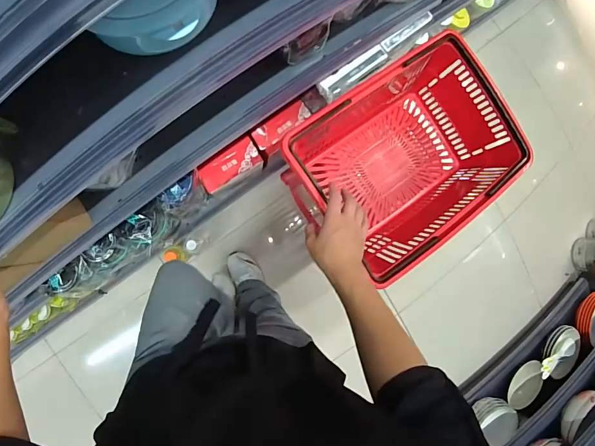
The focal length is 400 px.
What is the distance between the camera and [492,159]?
0.851 metres

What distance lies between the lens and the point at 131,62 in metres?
0.370

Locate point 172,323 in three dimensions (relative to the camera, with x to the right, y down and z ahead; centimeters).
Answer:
(-20.6, 17.0, 62.9)

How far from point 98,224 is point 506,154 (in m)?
0.870

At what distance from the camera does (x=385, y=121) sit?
0.961m

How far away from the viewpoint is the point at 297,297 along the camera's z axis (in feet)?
4.083

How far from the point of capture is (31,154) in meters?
0.396

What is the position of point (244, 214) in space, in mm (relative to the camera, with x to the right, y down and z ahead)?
(-178, -29, 1335)

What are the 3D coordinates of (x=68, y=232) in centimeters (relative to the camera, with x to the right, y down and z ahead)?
(-40.5, 1.5, 62.4)

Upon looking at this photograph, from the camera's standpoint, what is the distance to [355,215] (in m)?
0.620

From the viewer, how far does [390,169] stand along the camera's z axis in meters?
0.965

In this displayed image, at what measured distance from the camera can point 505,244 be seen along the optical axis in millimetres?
1603

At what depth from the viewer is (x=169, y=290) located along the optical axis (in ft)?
2.322

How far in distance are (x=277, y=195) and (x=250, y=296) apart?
0.363 metres
